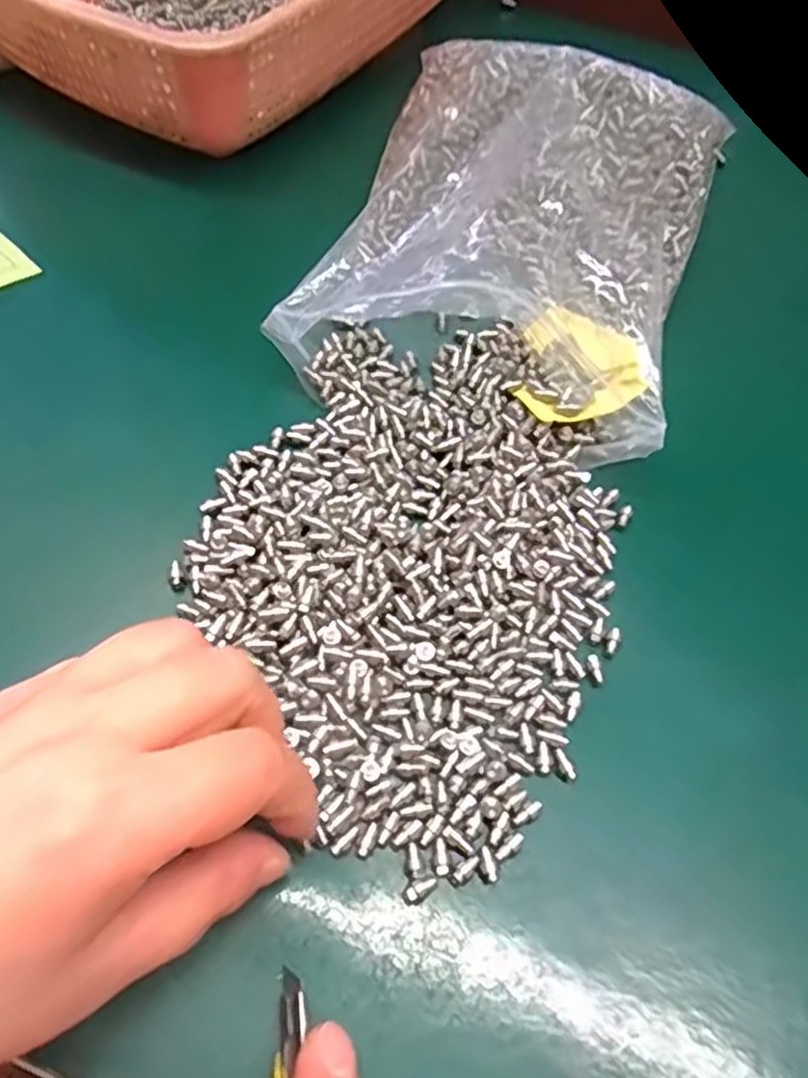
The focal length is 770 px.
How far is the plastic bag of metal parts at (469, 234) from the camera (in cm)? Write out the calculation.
Endpoints: (265, 320), (664, 443)
Actual size ≈ 19.2 cm
Size in pixels = √((664 − 265)² + (443 − 320)²) = 418 px
Depth = focal length × actual size / size in pixels = 770 × 19.2 / 418 = 35.4 cm
